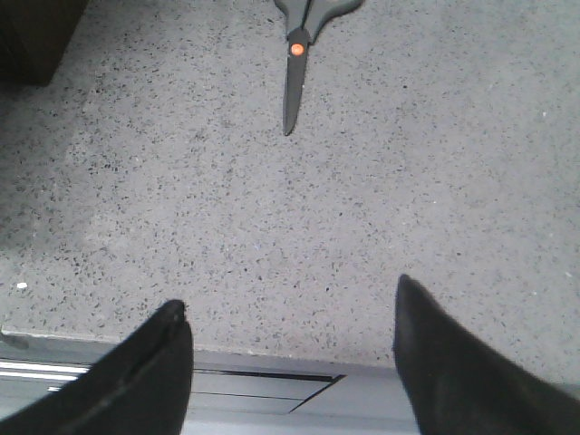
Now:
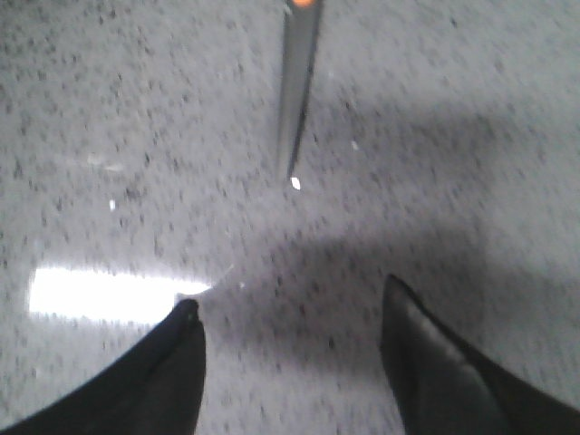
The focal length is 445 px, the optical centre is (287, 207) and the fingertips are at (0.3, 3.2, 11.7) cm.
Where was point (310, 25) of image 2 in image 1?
[301, 64]
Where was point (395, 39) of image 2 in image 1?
[348, 74]
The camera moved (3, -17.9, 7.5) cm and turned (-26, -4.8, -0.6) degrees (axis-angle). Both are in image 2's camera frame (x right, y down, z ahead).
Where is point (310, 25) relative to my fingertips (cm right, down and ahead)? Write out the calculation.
In image 1: (301, 64)
Lens distortion: small
Without the rotation = (301, 64) rotated by (26, 4.8, 0.6) degrees = (353, -222)
Shift in y = -222 - 25 = -247 px
Pixels from centre = -222 - 207 = -429 px
Depth = (focal length · move down - pixels from centre · move ahead) / shift = (445 · (-17.9) - (-429) · 7.5) / (-247) = (-7965.5 - (-3217.5)) / (-247) = -4748 / (-247) = 19.2 cm
Right of the camera = (x - centre x) · depth / focal length = (310 - 287) · 19.2 / 445 = 1.0 cm
Down from the camera = (y - centre y) · depth / focal length = (25 - 207) · 19.2 / 445 = -7.9 cm
Offset = (right, down, depth) - fingertips = (1.0, -7.9, 19.2) - (0.3, 3.2, 11.7) = (0.7, -11.1, 7.5) cm
Between the fingers? no
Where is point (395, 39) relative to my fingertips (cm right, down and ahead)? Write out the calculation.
In image 1: (348, 74)
Lens distortion: small
Without the rotation = (348, 74) rotated by (26, 4.8, 0.6) degrees = (415, -208)
Shift in y = -208 - 39 = -247 px
Pixels from centre = -208 - 207 = -415 px
Depth = (focal length · move down - pixels from centre · move ahead) / shift = (445 · (-17.9) - (-415) · 7.5) / (-247) = (-7965.5 - (-3112.5)) / (-247) = -4853 / (-247) = 19.6 cm
Right of the camera = (x - centre x) · depth / focal length = (395 - 287) · 19.6 / 445 = 4.8 cm
Down from the camera = (y - centre y) · depth / focal length = (39 - 207) · 19.6 / 445 = -7.4 cm
Offset = (right, down, depth) - fingertips = (4.8, -7.4, 19.6) - (0.3, 3.2, 11.7) = (4.5, -10.6, 7.9) cm
Between the fingers? no
